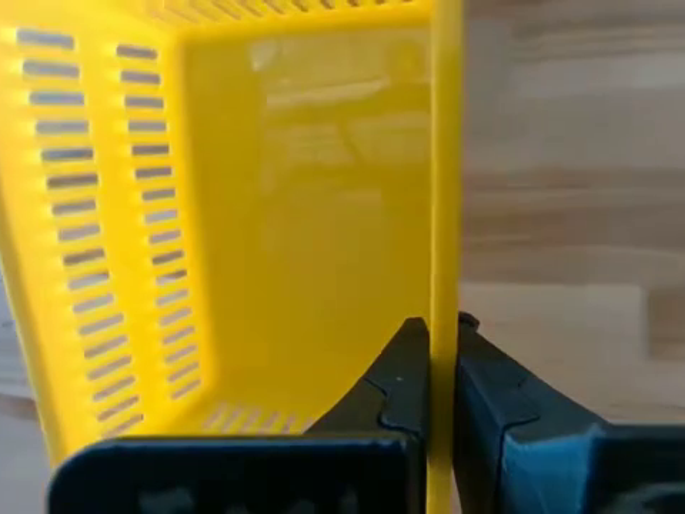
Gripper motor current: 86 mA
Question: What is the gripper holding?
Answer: It is gripping the rim of a yellow plastic basket.

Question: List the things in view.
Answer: Yellow slotted basket, black gripper fingers, wooden surface

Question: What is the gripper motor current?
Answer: The gripper motor current is 86 mA.

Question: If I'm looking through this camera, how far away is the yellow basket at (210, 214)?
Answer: 0.21 m.

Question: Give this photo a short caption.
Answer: Gripper grasping a basket's edge above a wooden surface

